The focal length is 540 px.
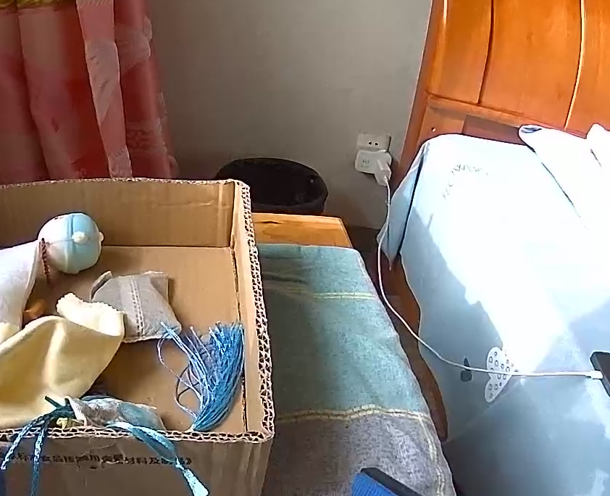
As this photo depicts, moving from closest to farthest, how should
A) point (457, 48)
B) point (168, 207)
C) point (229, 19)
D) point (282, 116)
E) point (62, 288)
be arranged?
point (62, 288), point (168, 207), point (457, 48), point (229, 19), point (282, 116)

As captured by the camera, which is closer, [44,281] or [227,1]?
[44,281]

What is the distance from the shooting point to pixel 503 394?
0.74 metres

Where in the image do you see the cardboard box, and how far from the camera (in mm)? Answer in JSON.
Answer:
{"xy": [53, 470], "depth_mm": 214}

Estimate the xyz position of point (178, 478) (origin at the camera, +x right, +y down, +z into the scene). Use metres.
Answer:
(-0.056, 0.106, 0.229)

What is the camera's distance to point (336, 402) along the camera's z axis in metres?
0.34

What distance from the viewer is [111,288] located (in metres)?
0.36

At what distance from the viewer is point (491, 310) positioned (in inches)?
32.50

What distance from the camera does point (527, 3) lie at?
1.03m

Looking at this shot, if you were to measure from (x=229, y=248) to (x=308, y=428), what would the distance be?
179mm

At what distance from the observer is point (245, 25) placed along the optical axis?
1131 mm

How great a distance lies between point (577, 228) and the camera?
0.90m

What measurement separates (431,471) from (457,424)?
0.59 m

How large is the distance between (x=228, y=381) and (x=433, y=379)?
728 mm

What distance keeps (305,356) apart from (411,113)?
973 mm

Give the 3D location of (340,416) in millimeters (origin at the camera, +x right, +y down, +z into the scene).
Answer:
(25, 106, 334)

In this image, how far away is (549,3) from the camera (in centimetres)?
103.8

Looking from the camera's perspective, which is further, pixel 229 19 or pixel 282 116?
pixel 282 116
